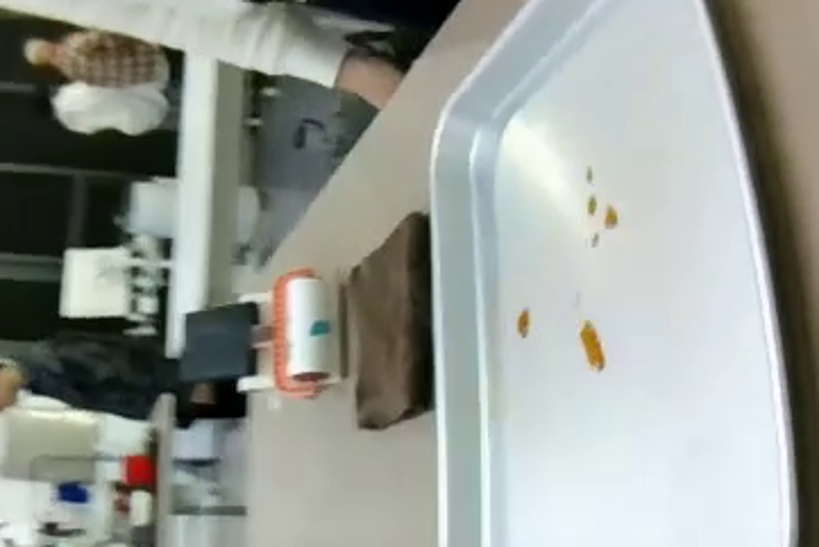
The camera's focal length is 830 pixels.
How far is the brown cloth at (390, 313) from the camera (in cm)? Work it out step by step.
Physical size ≈ 16.4 cm
Endpoints: (388, 237), (393, 423)
Size in pixels = sqrt((393 - 388)^2 + (423 - 237)^2) = 186 px
Distance from the camera = focal length * physical size / size in pixels = 830 * 16.4 / 186 = 73.2 cm
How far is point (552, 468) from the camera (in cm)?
46.0
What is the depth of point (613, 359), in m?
0.409
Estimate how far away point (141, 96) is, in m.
5.587
